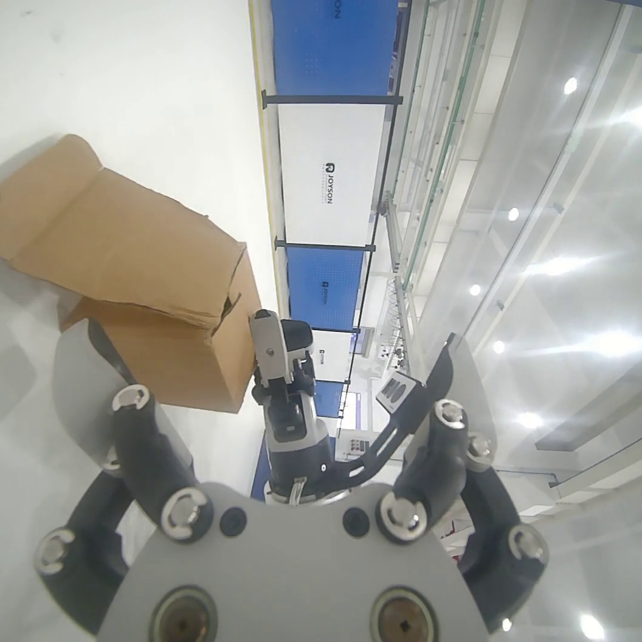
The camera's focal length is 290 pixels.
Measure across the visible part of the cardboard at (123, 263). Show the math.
Actual span ≈ 15.5 cm
Endpoints: (9, 177), (254, 362)
Span in pixels = √((254 - 9)² + (362 - 177)²) = 307 px
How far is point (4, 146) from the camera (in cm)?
10.7
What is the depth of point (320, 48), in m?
2.19
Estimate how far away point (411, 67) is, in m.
4.65
